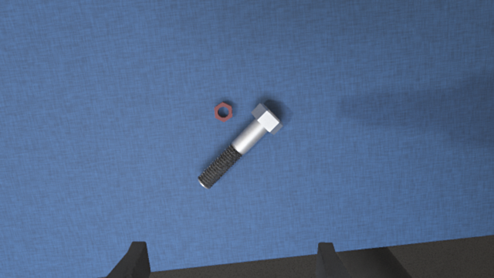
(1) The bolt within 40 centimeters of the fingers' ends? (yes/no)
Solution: Yes
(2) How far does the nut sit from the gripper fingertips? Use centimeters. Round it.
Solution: roughly 23 centimeters
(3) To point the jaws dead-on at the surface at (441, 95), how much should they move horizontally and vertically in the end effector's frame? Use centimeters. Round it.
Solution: That's 22 centimeters right and 0 centimeters up.
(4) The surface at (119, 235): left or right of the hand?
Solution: I'm going with left.
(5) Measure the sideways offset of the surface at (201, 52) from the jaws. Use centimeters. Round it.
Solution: I'd say 5 centimeters left.
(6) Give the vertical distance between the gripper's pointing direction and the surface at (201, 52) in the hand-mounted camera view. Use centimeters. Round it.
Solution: You need 5 centimeters up.
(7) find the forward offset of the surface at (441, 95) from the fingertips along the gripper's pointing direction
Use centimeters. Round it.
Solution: Estimated 26 centimeters.
